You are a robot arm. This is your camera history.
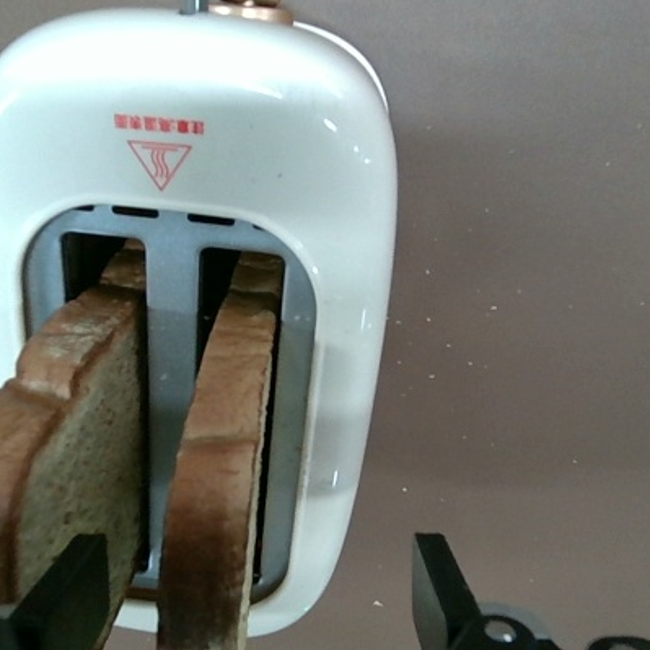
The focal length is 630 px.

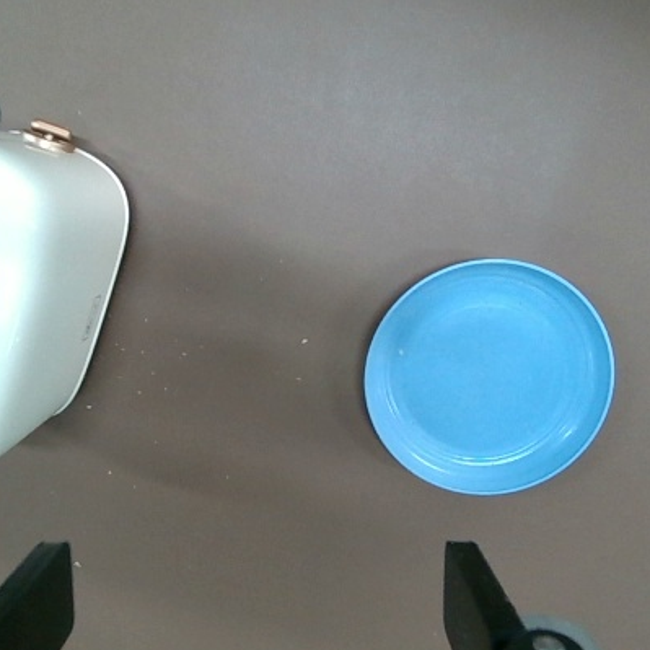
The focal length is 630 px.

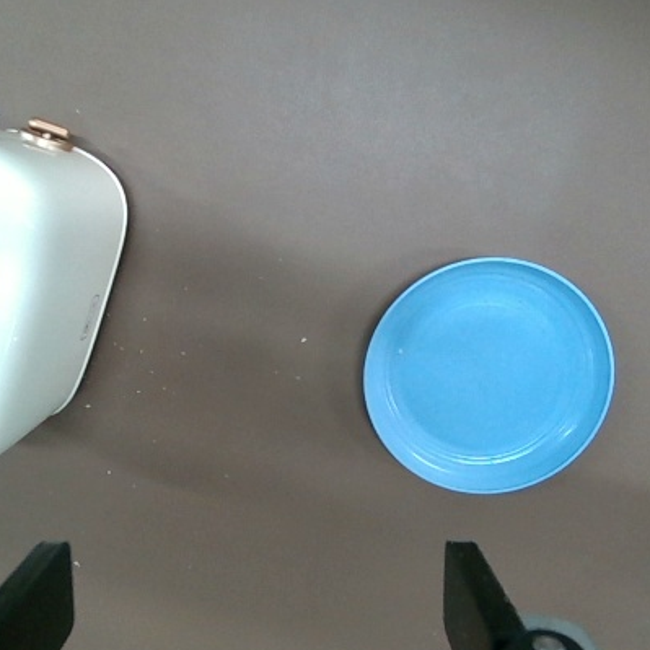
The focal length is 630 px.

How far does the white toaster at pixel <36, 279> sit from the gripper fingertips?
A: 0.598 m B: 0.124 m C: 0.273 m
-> C
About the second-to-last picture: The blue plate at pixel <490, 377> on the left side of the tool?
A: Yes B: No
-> B
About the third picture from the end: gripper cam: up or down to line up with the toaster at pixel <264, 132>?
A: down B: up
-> B
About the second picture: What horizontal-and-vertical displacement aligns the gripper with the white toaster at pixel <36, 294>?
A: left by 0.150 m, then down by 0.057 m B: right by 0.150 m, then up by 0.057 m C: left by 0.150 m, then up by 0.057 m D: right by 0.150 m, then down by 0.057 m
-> C
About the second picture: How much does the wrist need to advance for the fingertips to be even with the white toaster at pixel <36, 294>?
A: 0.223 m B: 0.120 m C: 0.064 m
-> A
